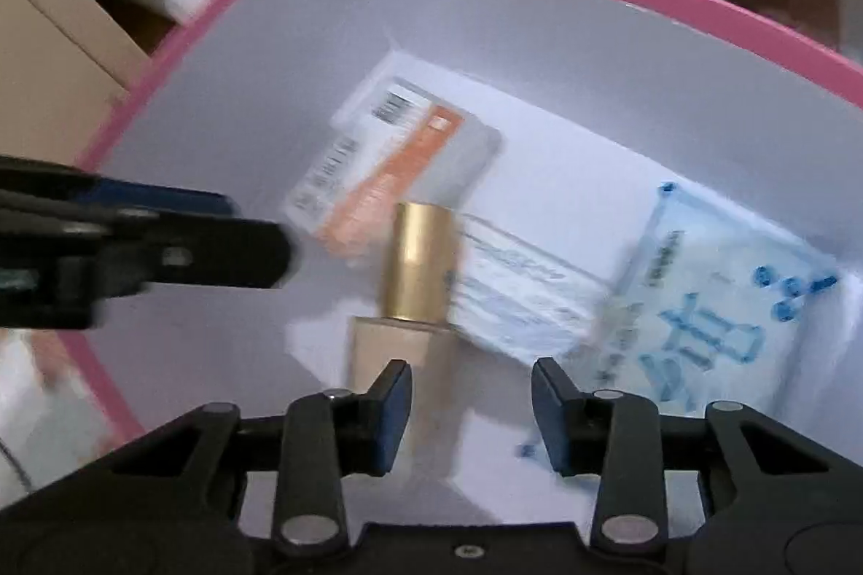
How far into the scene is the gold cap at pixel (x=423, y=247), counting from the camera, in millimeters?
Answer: ~199 millimeters
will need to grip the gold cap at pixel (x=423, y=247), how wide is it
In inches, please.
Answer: ~1 inch
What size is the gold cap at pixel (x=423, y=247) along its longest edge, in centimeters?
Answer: ~4 centimeters
